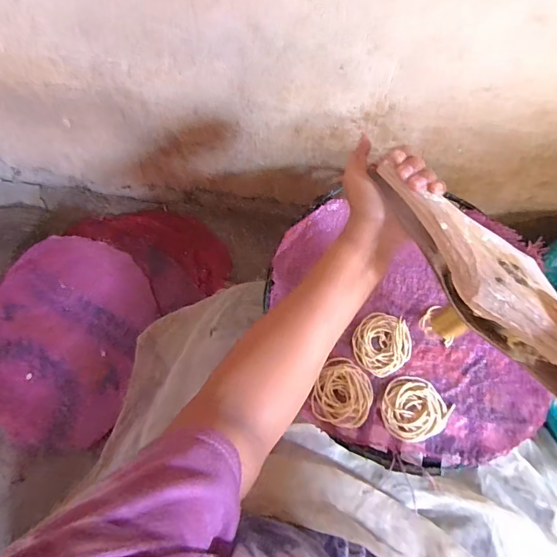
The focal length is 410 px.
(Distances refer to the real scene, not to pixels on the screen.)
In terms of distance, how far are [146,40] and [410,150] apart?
1.326 feet

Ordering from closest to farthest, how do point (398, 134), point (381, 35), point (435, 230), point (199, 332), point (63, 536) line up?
point (63, 536) < point (435, 230) < point (381, 35) < point (398, 134) < point (199, 332)

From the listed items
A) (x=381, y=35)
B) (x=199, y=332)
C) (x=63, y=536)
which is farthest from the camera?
(x=199, y=332)

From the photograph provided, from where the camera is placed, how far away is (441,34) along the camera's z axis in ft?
1.36

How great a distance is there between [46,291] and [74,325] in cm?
8.9

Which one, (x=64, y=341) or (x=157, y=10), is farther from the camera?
(x=64, y=341)

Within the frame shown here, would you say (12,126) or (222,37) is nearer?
(222,37)

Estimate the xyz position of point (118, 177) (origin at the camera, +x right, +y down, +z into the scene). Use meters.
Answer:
(-0.335, -0.218, 0.834)

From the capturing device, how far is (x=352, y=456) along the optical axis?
0.57 metres

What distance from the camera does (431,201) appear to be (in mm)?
374

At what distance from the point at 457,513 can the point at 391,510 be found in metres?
0.10

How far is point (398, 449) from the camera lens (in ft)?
1.58

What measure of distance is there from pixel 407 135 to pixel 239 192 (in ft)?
1.14

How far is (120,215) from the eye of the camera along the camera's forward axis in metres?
0.88

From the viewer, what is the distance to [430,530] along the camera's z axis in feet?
1.66

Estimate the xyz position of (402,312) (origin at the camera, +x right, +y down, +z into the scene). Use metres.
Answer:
(0.159, 0.037, 0.534)

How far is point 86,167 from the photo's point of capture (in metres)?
0.82

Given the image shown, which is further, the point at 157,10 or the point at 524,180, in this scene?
the point at 524,180

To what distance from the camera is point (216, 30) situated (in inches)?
18.06

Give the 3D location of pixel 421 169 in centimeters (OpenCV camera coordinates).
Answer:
(13.8, -10.8, 38.0)

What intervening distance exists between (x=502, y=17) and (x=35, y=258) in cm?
87.3

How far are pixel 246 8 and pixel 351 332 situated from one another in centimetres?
40.5

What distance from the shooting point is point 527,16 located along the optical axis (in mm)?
380
